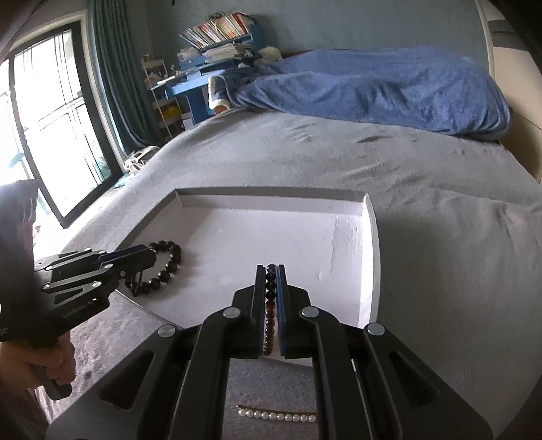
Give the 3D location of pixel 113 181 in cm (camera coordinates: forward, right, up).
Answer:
(164.0, -155.7, 40.7)

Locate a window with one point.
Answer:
[57,122]

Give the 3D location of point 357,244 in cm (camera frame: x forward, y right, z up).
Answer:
(21.0, 9.6, -2.4)

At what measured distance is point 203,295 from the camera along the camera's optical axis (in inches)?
7.73

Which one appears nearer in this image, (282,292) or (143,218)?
(282,292)

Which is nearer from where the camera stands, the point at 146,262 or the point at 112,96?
the point at 146,262

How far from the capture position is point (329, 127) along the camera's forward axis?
0.574 m

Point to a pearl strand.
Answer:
(277,415)

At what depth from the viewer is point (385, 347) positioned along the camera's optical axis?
0.179ft

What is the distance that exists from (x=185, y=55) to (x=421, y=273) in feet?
6.744

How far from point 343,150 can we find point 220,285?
0.372m

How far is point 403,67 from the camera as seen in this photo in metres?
0.557

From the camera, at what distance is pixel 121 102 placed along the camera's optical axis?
1.281 metres

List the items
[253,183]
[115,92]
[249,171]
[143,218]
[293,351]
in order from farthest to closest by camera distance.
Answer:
1. [115,92]
2. [249,171]
3. [253,183]
4. [143,218]
5. [293,351]

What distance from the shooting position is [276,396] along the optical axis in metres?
0.114

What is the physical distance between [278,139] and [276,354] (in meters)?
0.505

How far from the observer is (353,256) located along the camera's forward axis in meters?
0.200

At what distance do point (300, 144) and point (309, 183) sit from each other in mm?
186

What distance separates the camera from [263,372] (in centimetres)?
13.1
